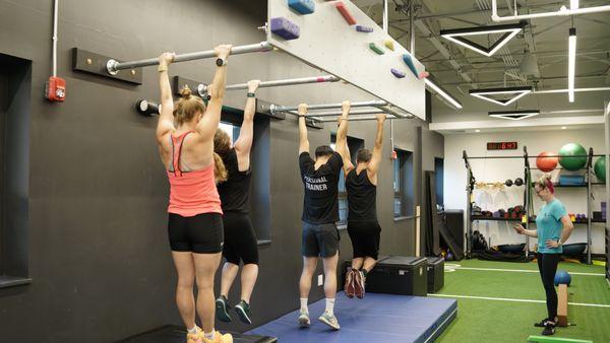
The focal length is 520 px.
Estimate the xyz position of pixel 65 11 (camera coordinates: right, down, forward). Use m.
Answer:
(-1.36, -0.91, 2.97)

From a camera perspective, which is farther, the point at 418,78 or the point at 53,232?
the point at 418,78

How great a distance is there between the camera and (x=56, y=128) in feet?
9.51

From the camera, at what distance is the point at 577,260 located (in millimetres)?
11328

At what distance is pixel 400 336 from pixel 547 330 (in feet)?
6.36

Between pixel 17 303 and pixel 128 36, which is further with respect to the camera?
pixel 128 36

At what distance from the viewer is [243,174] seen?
350 centimetres

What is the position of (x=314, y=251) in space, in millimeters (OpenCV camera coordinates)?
(84, 692, 4535)

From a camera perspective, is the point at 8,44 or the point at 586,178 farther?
the point at 586,178

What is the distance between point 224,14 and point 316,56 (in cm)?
175

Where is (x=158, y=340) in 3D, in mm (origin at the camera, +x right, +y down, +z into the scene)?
(-882, 1016, 3141)

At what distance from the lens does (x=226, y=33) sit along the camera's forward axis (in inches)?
173

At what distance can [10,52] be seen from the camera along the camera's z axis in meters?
2.67

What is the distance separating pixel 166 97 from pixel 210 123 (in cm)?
40

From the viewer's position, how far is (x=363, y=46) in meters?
3.67

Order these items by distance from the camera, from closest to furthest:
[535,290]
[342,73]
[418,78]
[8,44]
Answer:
[8,44] < [342,73] < [418,78] < [535,290]

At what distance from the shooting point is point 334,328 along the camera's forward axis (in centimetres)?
449

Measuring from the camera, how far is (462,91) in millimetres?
12273

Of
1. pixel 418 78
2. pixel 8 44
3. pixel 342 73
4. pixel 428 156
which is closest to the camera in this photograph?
pixel 8 44

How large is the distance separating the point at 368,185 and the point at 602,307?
12.6ft

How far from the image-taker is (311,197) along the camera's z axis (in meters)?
4.48

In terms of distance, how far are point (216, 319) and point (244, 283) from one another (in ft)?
2.63

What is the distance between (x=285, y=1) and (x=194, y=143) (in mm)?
856
